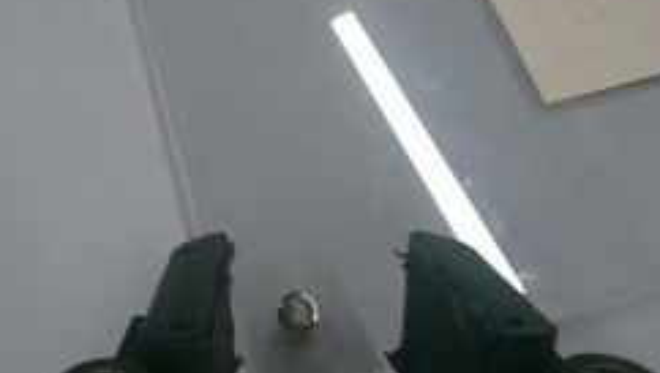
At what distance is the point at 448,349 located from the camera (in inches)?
3.00

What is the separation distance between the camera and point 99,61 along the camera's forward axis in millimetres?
150

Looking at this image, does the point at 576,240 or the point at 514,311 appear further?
the point at 576,240

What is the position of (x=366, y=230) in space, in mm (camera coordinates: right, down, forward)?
(8, 10, 133)

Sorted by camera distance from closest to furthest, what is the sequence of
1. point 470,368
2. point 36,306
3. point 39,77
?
point 470,368 < point 36,306 < point 39,77

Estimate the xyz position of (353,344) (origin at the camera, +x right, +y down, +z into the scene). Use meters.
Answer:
(0.005, 0.033, 0.122)

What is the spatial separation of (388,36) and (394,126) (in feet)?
0.086

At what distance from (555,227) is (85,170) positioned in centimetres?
10.8

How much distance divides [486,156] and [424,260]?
0.063 meters

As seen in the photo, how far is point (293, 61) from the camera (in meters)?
0.152

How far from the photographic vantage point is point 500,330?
69 mm

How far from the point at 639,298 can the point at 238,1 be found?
0.119m

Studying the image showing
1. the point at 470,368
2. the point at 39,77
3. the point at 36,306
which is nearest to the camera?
the point at 470,368

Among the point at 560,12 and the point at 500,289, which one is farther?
the point at 560,12

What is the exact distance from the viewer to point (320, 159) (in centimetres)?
14.0

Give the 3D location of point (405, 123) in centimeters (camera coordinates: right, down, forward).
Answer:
(1.7, -1.5, 14.6)

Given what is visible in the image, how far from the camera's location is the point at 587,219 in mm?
137

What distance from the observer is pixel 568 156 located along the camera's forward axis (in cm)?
14.4

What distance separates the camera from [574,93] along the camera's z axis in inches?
5.94

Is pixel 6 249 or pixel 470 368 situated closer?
pixel 470 368

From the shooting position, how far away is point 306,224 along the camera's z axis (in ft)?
0.437

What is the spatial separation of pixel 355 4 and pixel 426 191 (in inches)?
2.20

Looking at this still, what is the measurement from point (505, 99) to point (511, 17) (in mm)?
24
